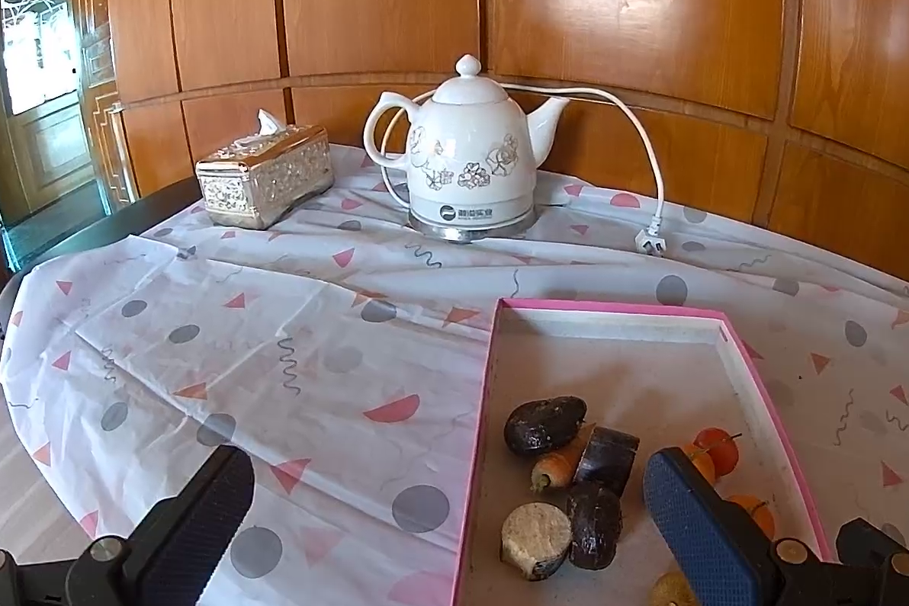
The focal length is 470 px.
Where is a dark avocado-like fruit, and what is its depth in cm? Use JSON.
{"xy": [544, 424], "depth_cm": 24.1}
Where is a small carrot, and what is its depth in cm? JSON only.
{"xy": [557, 466], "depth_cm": 23.1}
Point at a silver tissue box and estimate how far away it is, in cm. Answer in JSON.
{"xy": [265, 177], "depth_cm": 54.8}
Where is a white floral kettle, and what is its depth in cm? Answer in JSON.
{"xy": [471, 154], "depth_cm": 46.1}
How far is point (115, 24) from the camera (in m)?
0.866
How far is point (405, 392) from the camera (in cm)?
31.7
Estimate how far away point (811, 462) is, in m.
0.239
